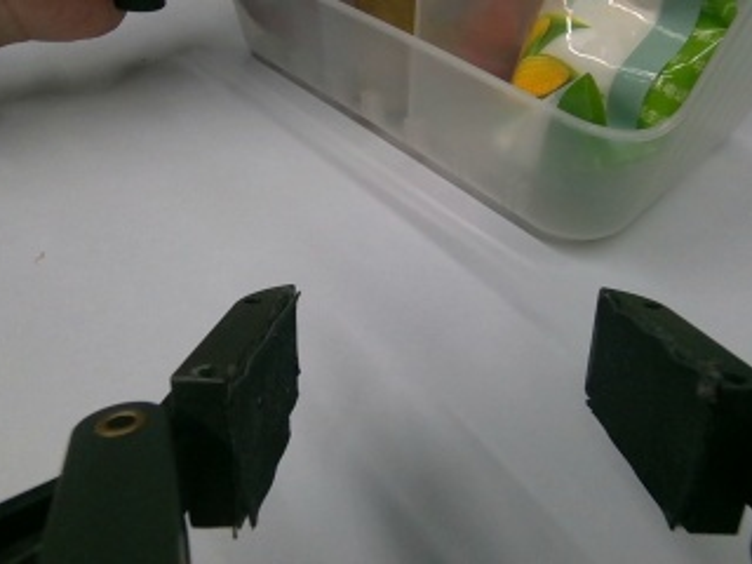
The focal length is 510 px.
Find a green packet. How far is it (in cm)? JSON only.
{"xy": [616, 52], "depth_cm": 14.1}
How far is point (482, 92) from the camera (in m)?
0.16
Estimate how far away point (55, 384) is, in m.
0.14
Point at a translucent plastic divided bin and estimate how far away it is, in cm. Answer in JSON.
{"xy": [569, 175], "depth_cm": 15.4}
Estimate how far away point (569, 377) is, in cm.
14.6
